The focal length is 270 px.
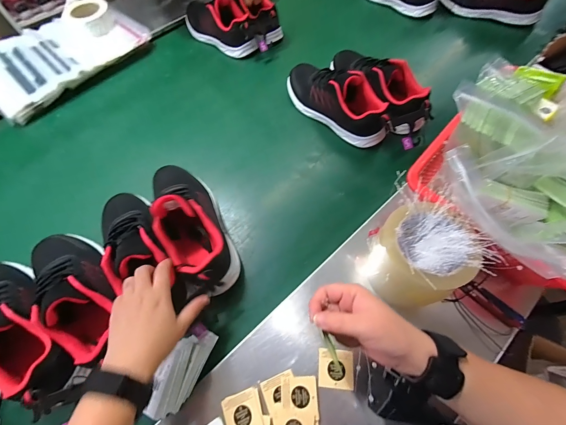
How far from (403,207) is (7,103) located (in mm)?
846

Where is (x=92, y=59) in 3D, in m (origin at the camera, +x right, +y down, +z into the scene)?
(-0.475, -0.379, 0.652)

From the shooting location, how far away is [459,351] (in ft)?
0.859

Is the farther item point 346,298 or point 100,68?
point 100,68

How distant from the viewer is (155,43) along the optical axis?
73.2 cm

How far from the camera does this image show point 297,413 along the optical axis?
33.9 cm

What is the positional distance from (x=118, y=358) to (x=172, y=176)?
310 millimetres

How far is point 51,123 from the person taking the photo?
61.7cm

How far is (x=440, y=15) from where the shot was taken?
0.731m

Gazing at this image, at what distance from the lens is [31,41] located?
0.679m

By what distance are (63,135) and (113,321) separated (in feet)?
1.724

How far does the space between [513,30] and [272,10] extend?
0.592 meters

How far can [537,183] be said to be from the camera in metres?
0.351

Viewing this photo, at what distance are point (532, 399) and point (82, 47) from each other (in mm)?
1049

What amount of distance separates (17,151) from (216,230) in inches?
21.56

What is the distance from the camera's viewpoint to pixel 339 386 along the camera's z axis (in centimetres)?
35.6

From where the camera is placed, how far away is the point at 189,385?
0.358 m

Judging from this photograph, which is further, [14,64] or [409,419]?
[14,64]

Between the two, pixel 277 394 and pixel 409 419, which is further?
pixel 277 394

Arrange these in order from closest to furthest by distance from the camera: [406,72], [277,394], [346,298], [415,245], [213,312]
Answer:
[346,298], [415,245], [277,394], [213,312], [406,72]

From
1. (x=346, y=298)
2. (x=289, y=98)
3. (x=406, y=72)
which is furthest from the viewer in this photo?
(x=289, y=98)

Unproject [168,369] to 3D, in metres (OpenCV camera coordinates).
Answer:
(-0.155, 0.213, 0.370)

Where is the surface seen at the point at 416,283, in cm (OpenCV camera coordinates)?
(15.0, 8.0, 31.3)
